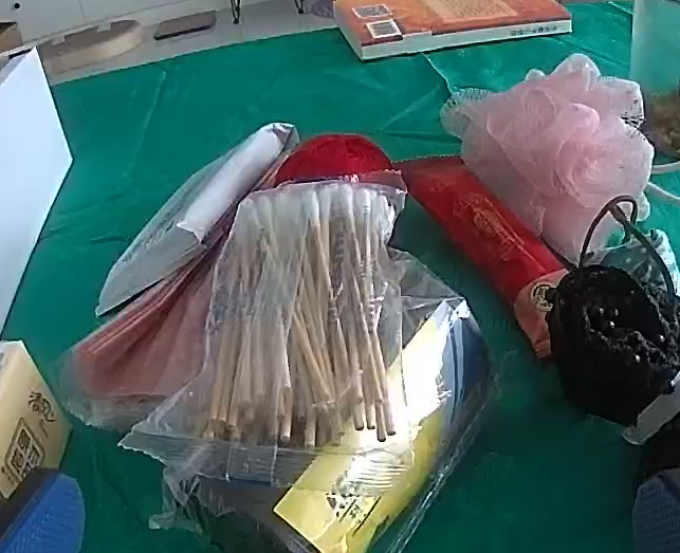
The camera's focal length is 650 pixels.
I'd like to know how much farther the spot at (235, 83) is than the spot at (28, 300) from where the camera is. Use cm. Roughly is fine. Digits only.
20
Can you see the pink bath pouf? Return a boolean.
True
